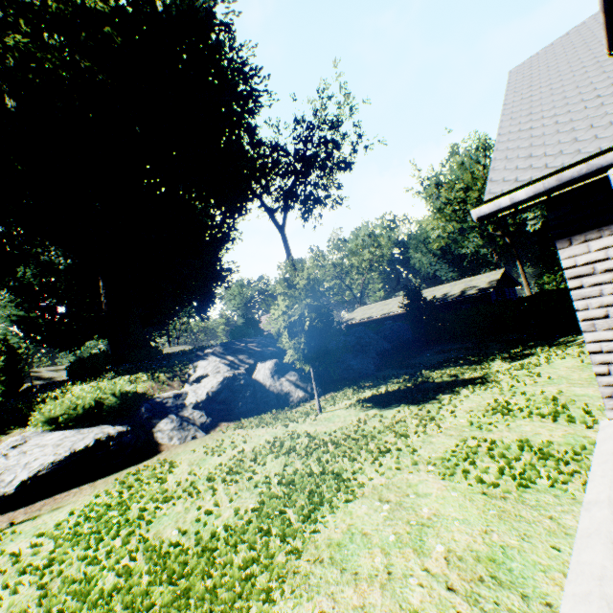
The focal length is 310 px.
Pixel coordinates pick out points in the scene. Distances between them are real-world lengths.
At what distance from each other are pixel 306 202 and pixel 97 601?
22.3 meters

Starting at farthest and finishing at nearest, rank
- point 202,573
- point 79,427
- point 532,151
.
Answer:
1. point 79,427
2. point 532,151
3. point 202,573

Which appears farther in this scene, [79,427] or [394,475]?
[79,427]

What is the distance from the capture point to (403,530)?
11.2 ft

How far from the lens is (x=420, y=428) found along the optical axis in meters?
6.67

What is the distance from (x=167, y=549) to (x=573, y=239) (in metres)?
6.16

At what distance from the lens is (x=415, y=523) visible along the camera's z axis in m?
3.50

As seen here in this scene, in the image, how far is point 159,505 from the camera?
17.6 ft

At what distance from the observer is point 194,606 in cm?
301

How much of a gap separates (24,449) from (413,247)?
7785 cm

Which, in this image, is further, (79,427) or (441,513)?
(79,427)

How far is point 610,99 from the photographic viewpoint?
3.53 metres

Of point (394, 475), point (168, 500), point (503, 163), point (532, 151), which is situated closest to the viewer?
point (532, 151)

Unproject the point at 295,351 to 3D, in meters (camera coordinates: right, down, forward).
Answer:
(-0.33, 1.33, 9.18)

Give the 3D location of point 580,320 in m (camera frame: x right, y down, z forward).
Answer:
(2.97, 0.15, 3.31)

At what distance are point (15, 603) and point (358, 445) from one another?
17.2 ft

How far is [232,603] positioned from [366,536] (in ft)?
4.91

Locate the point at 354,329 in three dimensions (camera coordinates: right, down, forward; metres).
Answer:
(3.55, 1.72, 22.50)

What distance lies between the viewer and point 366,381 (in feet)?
45.4

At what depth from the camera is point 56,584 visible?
151 inches

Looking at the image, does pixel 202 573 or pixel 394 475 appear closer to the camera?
pixel 202 573

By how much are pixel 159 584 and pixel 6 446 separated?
25.6ft

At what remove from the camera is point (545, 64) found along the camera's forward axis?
247 inches
